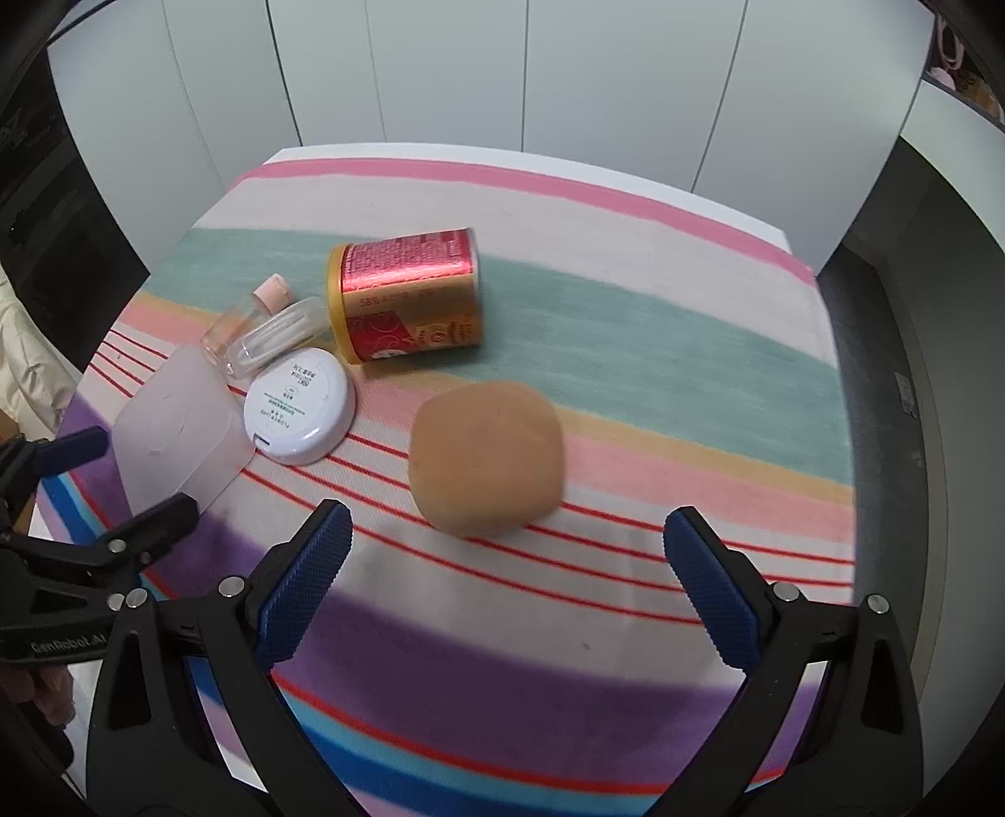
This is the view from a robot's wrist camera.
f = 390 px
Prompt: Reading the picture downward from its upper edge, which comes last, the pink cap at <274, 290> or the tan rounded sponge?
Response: the tan rounded sponge

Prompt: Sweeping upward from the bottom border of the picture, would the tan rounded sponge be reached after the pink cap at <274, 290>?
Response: no

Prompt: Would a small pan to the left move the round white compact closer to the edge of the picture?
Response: no

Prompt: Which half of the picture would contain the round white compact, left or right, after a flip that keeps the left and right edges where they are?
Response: left

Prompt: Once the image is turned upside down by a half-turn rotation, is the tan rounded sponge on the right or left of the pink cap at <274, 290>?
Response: left

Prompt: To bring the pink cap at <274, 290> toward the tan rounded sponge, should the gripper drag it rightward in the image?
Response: yes

